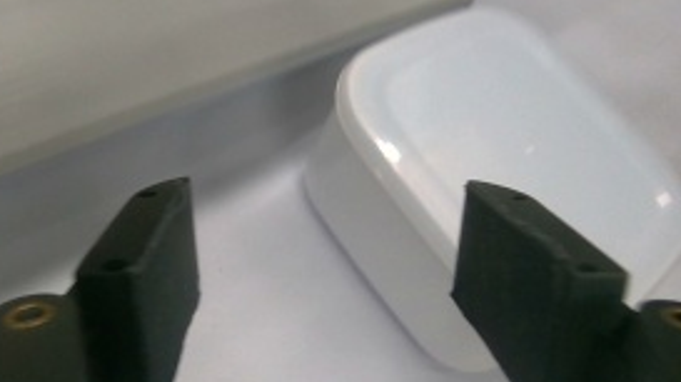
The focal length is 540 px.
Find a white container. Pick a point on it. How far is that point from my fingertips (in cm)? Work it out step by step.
Where the fingertips would meet: at (316, 211), depth ≈ 10.8 cm
White container: at (465, 106), depth ≈ 19.5 cm
Ahead = object depth − fingertip depth = 19.5 − 10.8 = 8.7 cm
Right of the fingertips ≈ 5.8 cm
Down from the fingertips ≈ -4.2 cm
Total distance = √(ahead² + right² + down²) = √(8.7² + 5.8² + (-4.2)²) = 11.3 cm
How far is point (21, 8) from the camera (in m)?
0.218
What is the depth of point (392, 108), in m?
0.183
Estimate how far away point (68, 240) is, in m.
0.196
